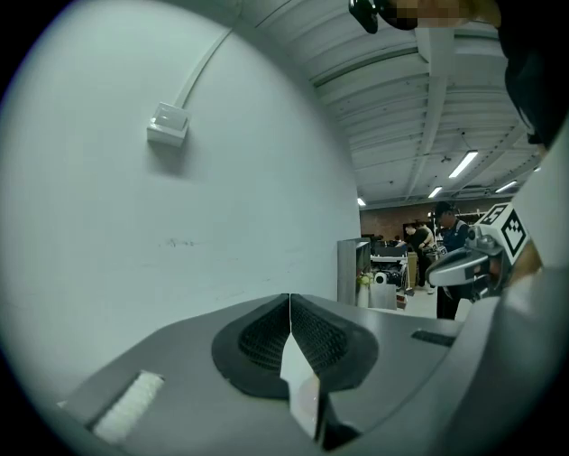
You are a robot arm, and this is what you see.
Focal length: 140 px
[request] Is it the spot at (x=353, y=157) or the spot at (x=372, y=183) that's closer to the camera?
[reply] The spot at (x=353, y=157).
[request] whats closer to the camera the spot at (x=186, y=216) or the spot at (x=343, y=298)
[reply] Going with the spot at (x=186, y=216).
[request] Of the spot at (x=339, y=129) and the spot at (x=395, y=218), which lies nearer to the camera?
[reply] That would be the spot at (x=339, y=129).
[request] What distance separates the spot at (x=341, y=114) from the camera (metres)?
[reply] Somewhere near 1.34 metres.
